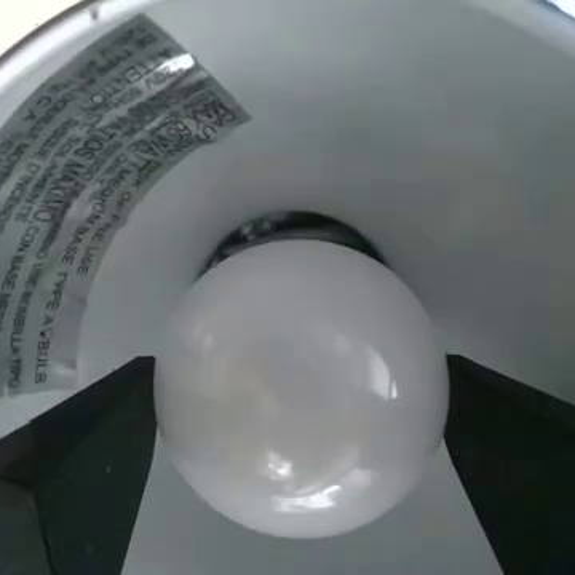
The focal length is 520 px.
When the lightbulb and the lamp shade are slid together sideways, which edge of the lightbulb makes contact, left or right?
Answer: left
Seen from the camera, in which direction would pushing the lamp shade sideways never bring it nearer to the lightbulb: right or left?
Answer: left
